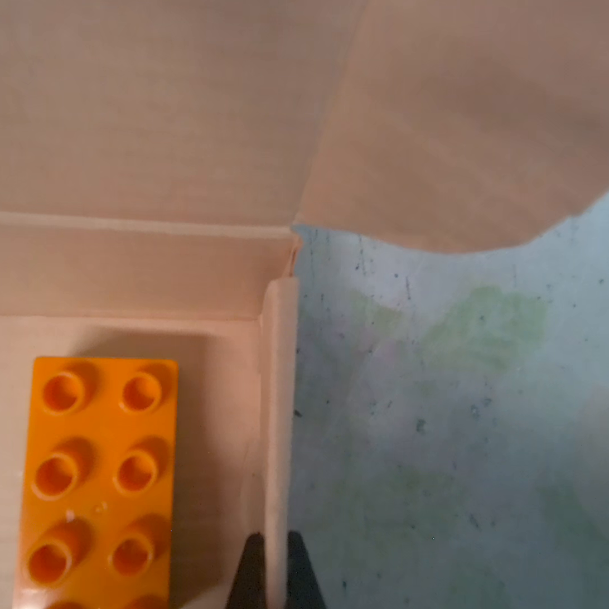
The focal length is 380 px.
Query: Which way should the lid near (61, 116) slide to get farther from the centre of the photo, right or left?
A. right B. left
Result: B.
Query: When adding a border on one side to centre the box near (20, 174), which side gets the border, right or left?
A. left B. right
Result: A.
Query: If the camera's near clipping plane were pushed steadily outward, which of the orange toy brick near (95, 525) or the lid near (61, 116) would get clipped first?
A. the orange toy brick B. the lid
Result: B.
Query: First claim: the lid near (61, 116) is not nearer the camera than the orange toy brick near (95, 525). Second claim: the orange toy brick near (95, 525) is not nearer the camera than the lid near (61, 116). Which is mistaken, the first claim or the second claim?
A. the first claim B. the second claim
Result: A.
